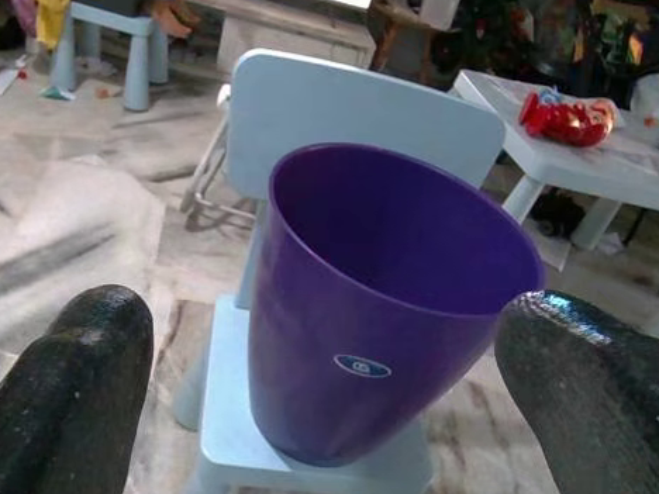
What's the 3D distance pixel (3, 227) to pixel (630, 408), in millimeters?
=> 1375
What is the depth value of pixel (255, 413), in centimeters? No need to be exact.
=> 68
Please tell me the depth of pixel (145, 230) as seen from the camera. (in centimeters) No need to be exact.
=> 135
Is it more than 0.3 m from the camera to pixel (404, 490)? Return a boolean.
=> true
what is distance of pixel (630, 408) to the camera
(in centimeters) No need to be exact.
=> 7
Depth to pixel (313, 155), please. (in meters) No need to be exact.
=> 0.62
